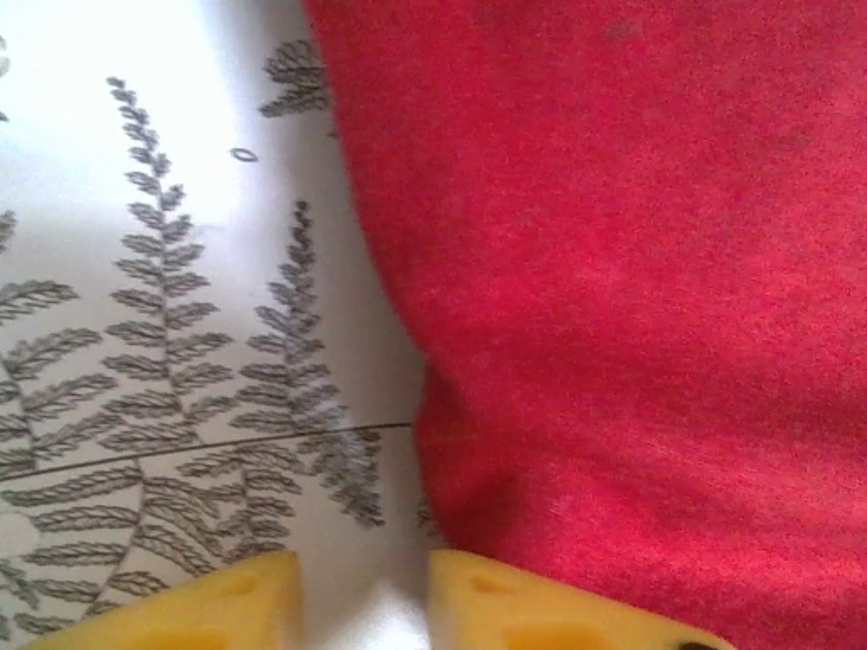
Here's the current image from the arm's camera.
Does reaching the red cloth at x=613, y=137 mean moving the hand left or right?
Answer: Right.
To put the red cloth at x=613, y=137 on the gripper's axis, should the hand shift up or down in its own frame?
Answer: Up.
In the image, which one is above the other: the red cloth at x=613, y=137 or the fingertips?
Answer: The red cloth at x=613, y=137.
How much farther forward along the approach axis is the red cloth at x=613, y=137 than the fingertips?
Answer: 0.021 m.
